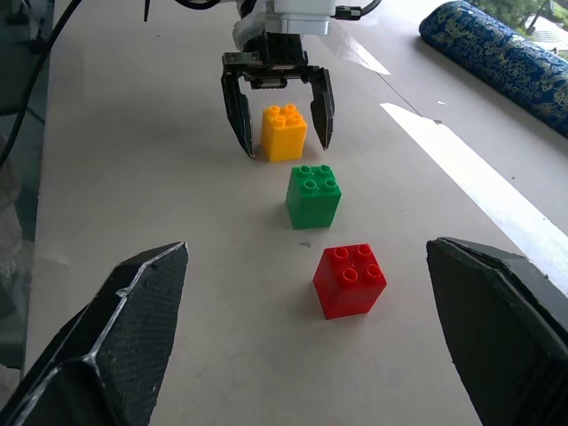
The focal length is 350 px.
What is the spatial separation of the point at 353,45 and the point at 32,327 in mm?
500

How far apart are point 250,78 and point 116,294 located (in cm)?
26.2

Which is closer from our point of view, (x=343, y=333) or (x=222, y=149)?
(x=343, y=333)

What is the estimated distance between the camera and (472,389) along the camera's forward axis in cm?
7.6

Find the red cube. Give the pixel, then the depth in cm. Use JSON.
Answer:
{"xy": [350, 280], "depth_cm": 18.6}

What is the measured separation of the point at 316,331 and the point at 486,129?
1.094ft

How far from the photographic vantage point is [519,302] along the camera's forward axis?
63mm

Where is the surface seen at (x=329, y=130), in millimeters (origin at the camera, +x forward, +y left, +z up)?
(309, -45, 72)

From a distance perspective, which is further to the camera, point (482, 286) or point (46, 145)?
point (46, 145)

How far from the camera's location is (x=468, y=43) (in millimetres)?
485

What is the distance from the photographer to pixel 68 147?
28.8 cm

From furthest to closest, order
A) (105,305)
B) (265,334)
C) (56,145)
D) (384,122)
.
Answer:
1. (384,122)
2. (56,145)
3. (265,334)
4. (105,305)

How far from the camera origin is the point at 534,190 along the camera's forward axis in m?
0.327

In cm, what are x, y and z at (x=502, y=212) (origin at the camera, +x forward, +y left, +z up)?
(30.0, -19.4, 0.0)

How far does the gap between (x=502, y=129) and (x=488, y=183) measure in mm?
124

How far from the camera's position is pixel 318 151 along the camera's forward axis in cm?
32.0

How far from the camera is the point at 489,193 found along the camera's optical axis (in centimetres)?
31.5

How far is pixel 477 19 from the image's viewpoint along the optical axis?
0.488 meters
